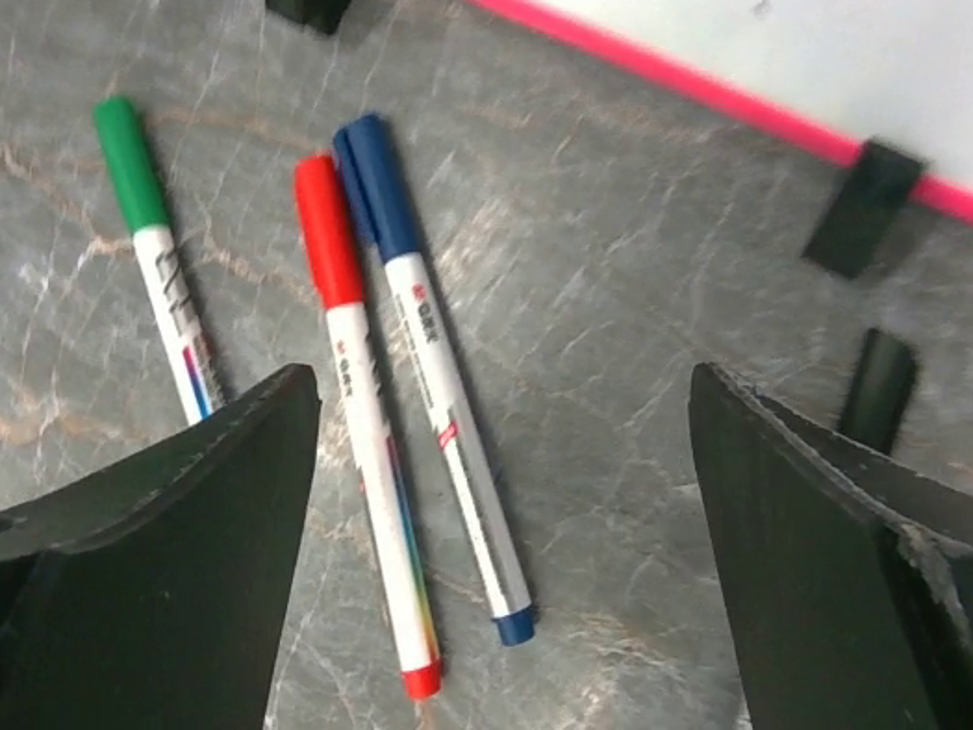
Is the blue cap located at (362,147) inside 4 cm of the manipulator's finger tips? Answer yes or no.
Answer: No.
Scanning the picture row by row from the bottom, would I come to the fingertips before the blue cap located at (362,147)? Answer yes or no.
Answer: Yes.
